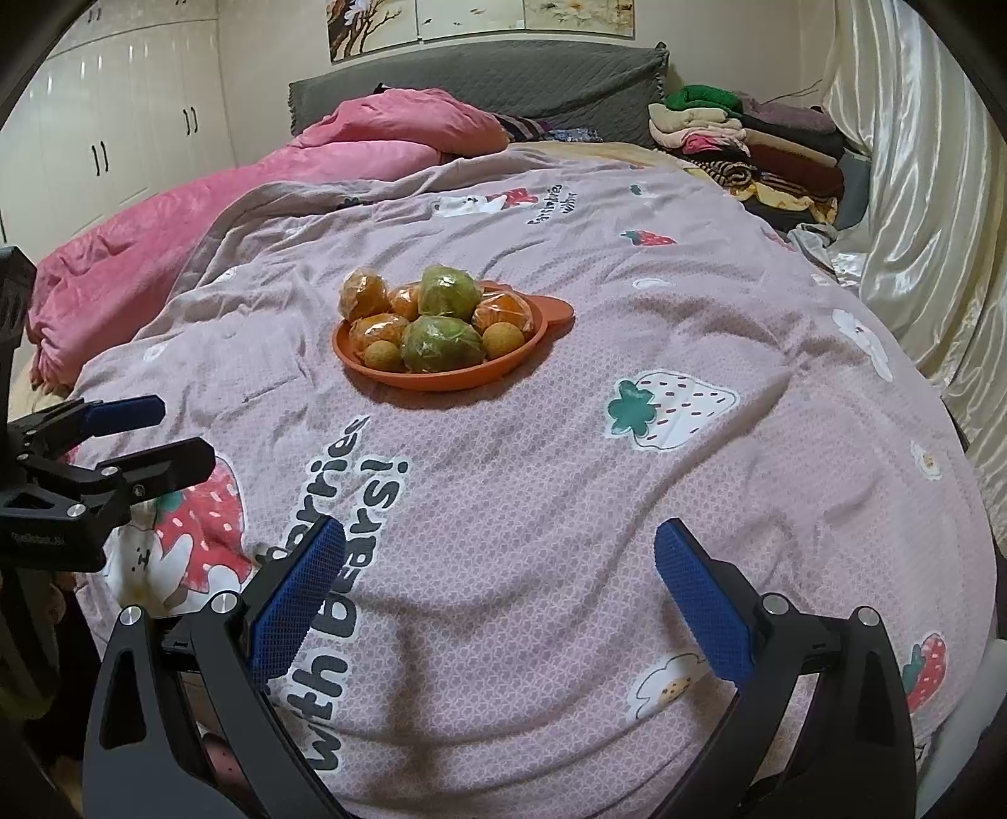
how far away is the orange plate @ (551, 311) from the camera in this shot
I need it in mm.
253 millimeters
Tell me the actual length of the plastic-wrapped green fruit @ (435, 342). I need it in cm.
4.7 centimeters
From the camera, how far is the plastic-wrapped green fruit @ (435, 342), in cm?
20.8 centimeters
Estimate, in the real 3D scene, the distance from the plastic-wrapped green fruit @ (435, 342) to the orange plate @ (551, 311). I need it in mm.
89 millimeters
